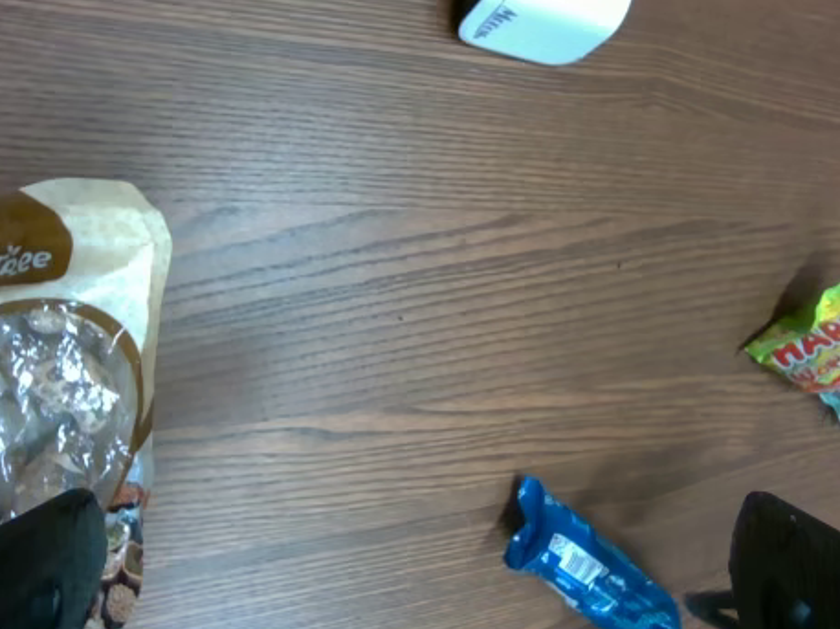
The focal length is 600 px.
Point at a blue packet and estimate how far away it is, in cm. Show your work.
Position in the image: (556, 551)
Edge pixels: (567, 600), (613, 546)
Apparent size = sqrt((613 - 567)^2 + (600 - 546)^2) = 71 px
Real size: about 4.7 cm
Distance = focal length * real size / apparent size = 600 * 4.7 / 71 = 39.7 cm
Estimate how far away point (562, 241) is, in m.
0.405
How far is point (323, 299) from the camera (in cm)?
34.3
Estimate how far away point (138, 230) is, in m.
0.259
